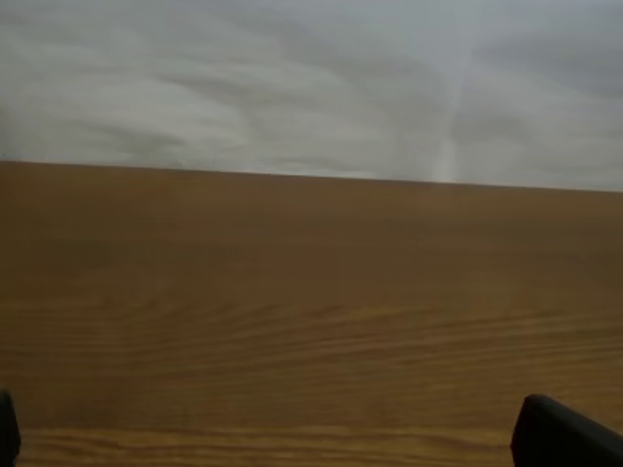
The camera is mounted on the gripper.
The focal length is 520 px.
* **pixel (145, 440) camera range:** 29.0 cm
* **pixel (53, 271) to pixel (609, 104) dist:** 65.9 cm
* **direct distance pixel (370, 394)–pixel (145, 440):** 14.6 cm
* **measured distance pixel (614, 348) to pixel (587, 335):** 2.0 cm
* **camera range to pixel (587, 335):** 43.4 cm
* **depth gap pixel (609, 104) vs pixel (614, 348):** 24.2 cm
